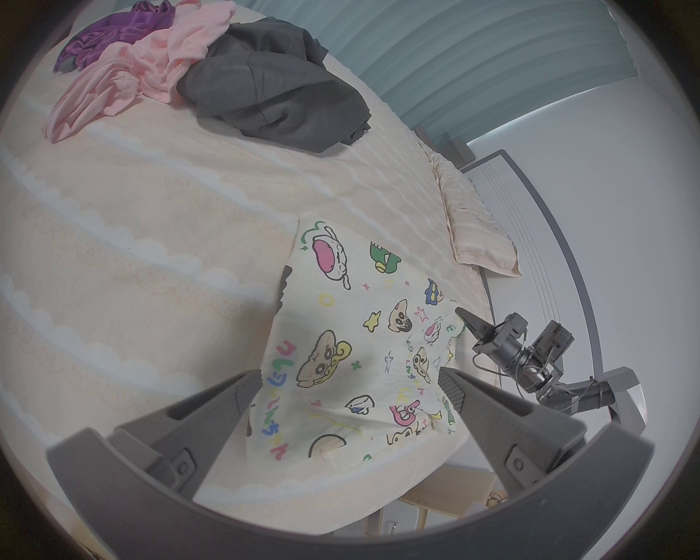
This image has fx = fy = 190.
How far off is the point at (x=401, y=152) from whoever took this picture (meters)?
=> 0.539 m.
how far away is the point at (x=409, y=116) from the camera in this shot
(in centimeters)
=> 108.5 cm.
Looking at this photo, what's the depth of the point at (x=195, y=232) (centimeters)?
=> 11.4 cm.
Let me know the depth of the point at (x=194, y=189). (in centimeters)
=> 11.8 cm.
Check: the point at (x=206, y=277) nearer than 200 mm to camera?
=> Yes.
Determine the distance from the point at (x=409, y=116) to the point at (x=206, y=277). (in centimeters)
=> 164.6 cm.
